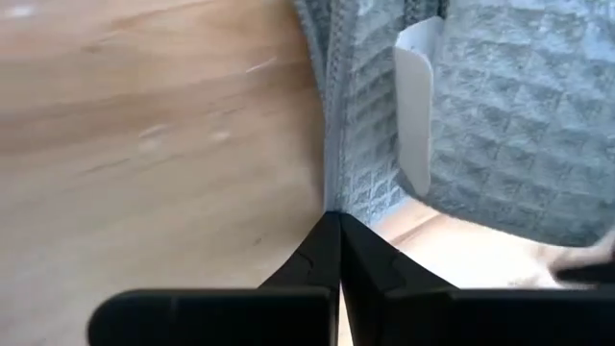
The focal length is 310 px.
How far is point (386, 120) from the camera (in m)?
0.106
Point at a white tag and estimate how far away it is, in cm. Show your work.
Location: (419, 37)
Opposite edges: (407, 176), (420, 23)
Size in pixels = sqrt((420 - 407)^2 + (176 - 23)^2) = 154 px
Real size: about 5.1 cm
Distance = focal length * real size / size in pixels = 310 * 5.1 / 154 = 10.3 cm
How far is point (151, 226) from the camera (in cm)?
7.3
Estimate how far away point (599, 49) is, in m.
0.076
